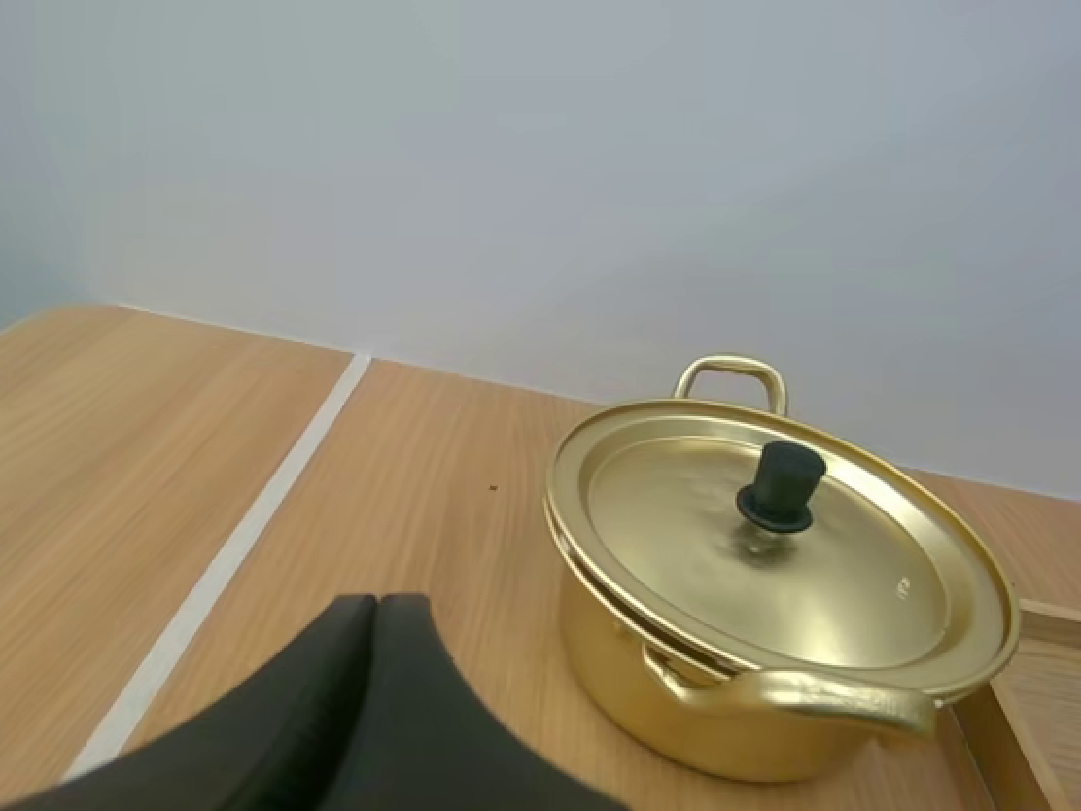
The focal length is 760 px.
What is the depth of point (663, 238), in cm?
44.1
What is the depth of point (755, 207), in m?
0.422
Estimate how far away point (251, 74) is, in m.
0.435
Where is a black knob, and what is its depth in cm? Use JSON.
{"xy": [772, 504], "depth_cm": 27.6}
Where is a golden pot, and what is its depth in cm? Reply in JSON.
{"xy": [776, 603], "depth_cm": 24.9}
